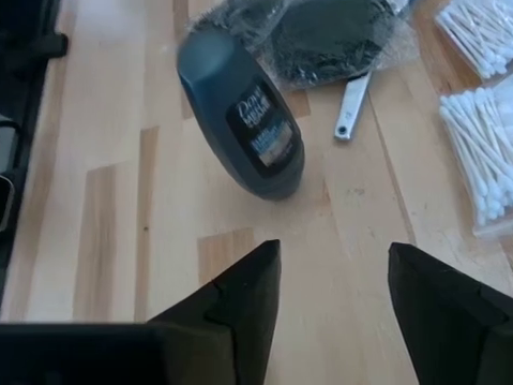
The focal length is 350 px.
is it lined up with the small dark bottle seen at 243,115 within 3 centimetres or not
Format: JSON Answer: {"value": false}
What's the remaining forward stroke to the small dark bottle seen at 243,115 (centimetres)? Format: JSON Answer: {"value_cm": 6.0}
